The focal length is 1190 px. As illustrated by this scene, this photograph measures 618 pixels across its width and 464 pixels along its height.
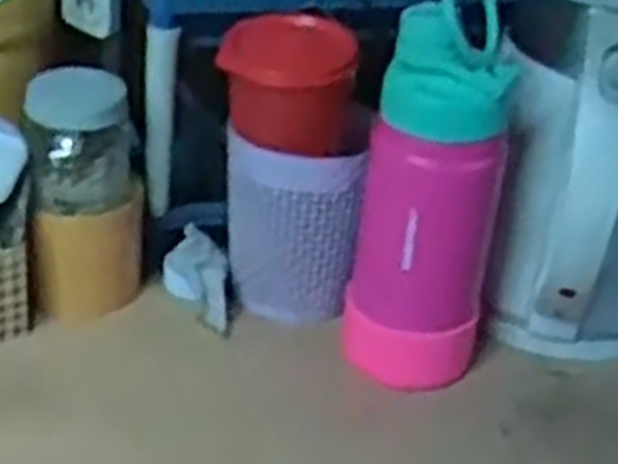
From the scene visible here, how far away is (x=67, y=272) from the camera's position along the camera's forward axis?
2.361 feet

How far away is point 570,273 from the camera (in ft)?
2.230

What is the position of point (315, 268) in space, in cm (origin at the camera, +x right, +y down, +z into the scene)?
(0.3, 2.2, 72.2)

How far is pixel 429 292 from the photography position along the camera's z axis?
2.191 ft

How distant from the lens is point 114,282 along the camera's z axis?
2.442 ft

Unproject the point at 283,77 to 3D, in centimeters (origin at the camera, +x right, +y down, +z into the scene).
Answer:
(-1.5, -8.6, 67.0)

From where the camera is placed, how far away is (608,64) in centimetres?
62.2

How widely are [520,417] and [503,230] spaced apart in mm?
116

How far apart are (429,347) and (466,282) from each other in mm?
44

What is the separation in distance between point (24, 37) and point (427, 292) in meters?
0.315

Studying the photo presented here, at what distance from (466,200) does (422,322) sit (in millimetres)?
77

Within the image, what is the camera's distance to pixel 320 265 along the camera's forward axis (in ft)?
2.358

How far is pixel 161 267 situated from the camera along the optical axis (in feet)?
2.507

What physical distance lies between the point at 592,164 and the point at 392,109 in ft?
0.353

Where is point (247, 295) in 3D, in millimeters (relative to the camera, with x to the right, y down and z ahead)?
(-40, 41, 753)

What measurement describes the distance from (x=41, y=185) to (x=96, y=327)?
0.103 metres

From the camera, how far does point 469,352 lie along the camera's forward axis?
72.1 cm

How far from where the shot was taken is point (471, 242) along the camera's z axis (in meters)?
0.667
